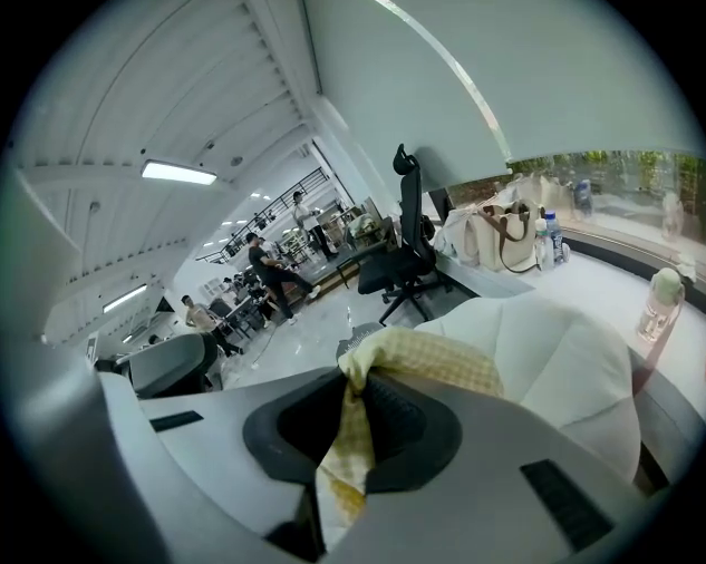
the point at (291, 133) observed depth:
246 centimeters.
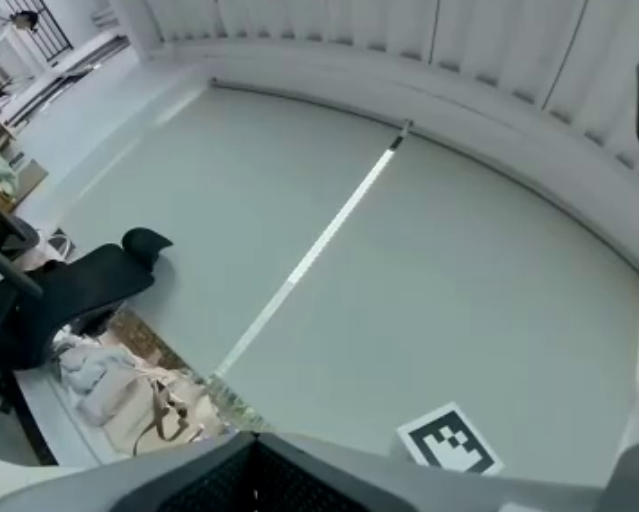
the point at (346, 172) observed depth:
152 centimeters.
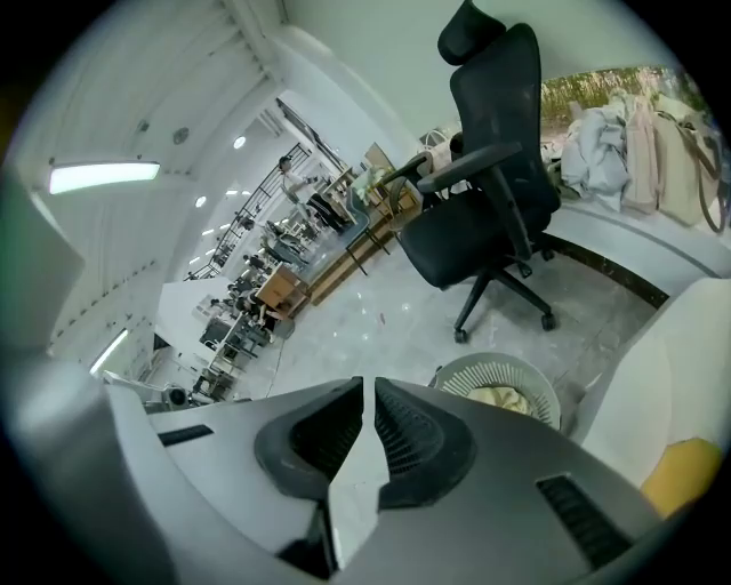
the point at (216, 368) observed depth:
334 centimeters.
